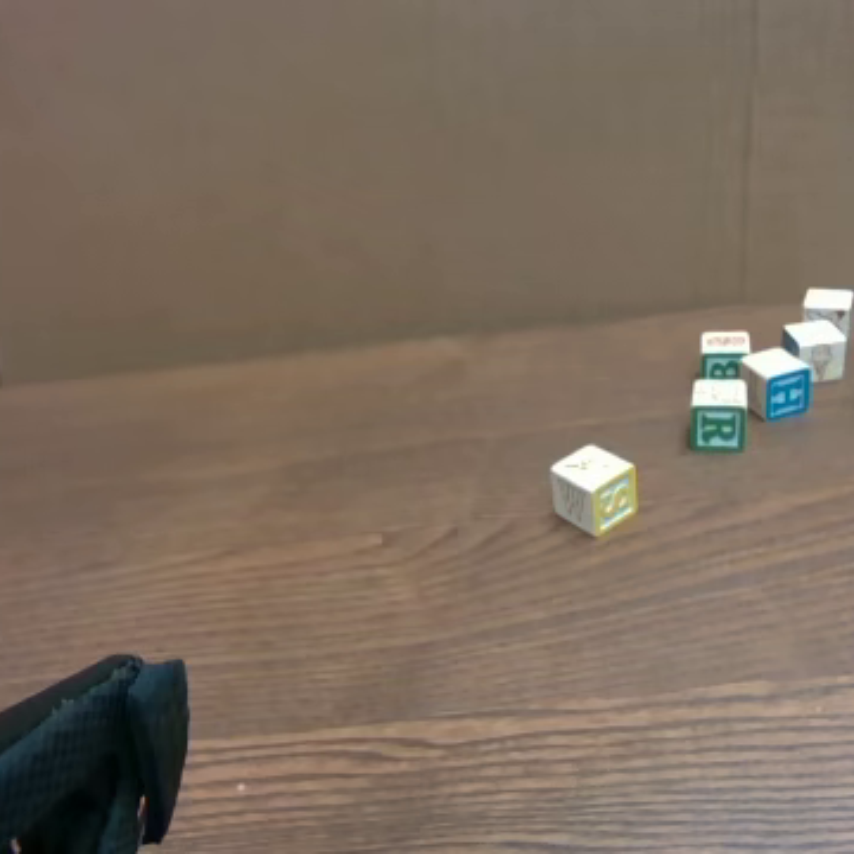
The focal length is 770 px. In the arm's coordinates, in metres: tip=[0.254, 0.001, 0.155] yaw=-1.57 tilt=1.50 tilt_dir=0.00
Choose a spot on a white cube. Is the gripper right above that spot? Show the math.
White cube: pixel (594, 478)
Going straight down, the gripper lands: below the image
Error right in the image ~ 0.016 m
Error up in the image ~ 0.250 m
Image right, in the arm's axes = (cos(yaw), sin(yaw)) = (cos(-1.57), sin(-1.57)) = (0.001, -1.000)
Image up, in the arm's axes = (-sin(yaw), cos(yaw)) = (1.000, 0.001)
Move = error right * image right + error up * image up = 0.016 * (0.001, -1.000) + 0.250 * (1.000, 0.001) = (0.250, -0.016) m
New position = tip + move = (0.254, 0.001) + (0.250, -0.016) = (0.504, -0.015) m
Distance to move = sqrt(0.250**2 + (-0.016)**2) = 0.251 m
Lined up (within 0.02 m)? 0.251 >= 0.02, so no
